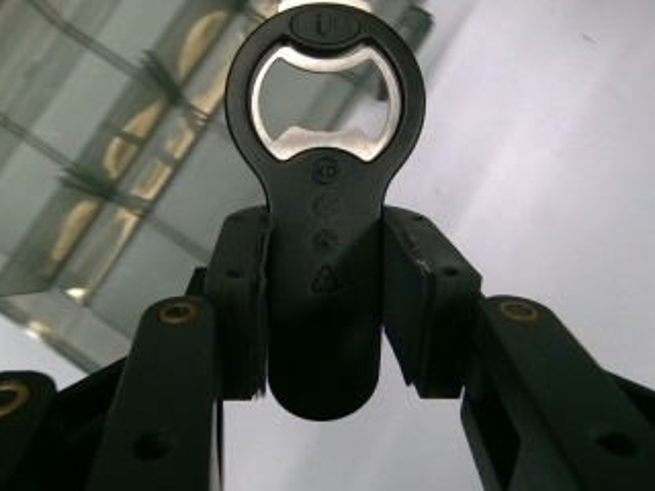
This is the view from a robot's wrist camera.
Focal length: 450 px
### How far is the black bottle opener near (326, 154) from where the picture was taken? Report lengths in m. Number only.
0.092

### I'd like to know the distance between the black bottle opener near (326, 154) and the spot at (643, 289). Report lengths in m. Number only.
0.173

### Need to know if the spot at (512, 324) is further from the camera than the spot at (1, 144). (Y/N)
N

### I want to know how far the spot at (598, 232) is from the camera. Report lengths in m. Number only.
0.195

